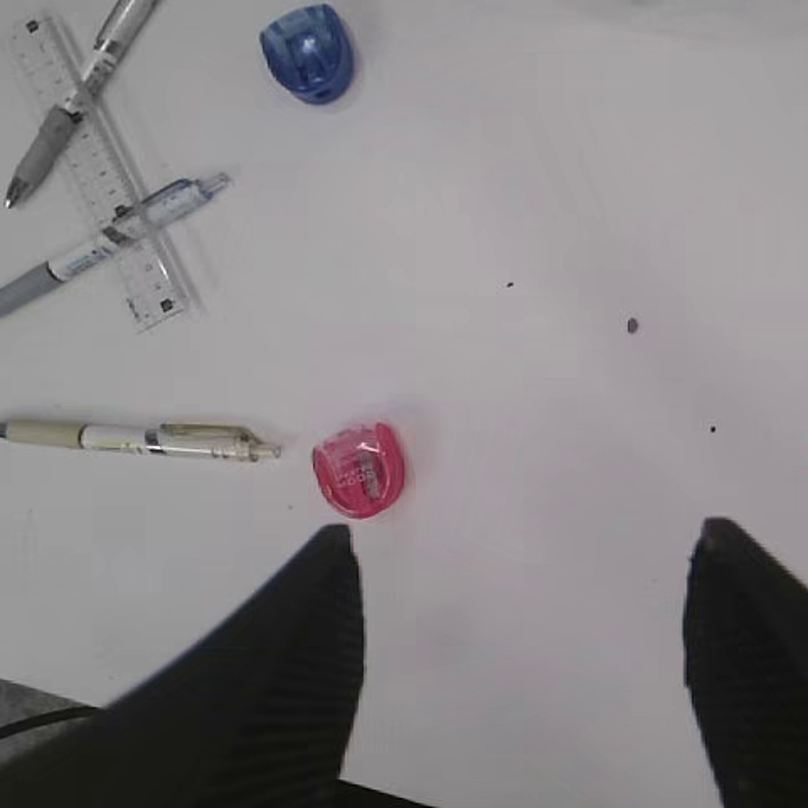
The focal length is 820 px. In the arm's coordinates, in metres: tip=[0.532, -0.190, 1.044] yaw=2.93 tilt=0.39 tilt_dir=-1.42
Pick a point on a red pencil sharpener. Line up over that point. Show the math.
Red pencil sharpener: pixel (361, 462)
Where the gripper would land: (588, 392)
Gap right in the image ≈ -0.101 m
Gap up in the image ≈ -0.031 m
Image right, in the arm's axes = (cos(yaw), sin(yaw)) = (cos(2.93), sin(2.93)) = (-0.978, 0.210)
Image up, in the arm's axes = (-sin(yaw), cos(yaw)) = (-0.210, -0.978)
Move = gap right × image right + gap up × image up = -0.101 × (-0.978, 0.210) + (-0.031) × (-0.210, -0.978) = (0.105, 0.009) m
New position = tip + move = (0.532, -0.190) + (0.105, 0.009) = (0.637, -0.181) m
Distance to move = √(0.105² + 0.009²) = 0.105 m
Already lined up (within 0.02 m)? 0.105 ≥ 0.02, so no
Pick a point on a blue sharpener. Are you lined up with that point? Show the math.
Blue sharpener: pixel (308, 51)
Where the gripper would land: (588, 392)
Gap right in the image ≈ -0.126 m
Gap up in the image ≈ 0.154 m
Image right, in the arm's axes = (cos(yaw), sin(yaw)) = (cos(2.93), sin(2.93)) = (-0.978, 0.210)
Image up, in the arm's axes = (-sin(yaw), cos(yaw)) = (-0.210, -0.978)
Move = gap right × image right + gap up × image up = -0.126 × (-0.978, 0.210) + 0.154 × (-0.210, -0.978) = (0.091, -0.177) m
New position = tip + move = (0.532, -0.190) + (0.091, -0.177) = (0.623, -0.367) m
Distance to move = √(0.091² + (-0.177)²) = 0.199 m
Lined up (within 0.02 m)? 0.199 ≥ 0.02, so no
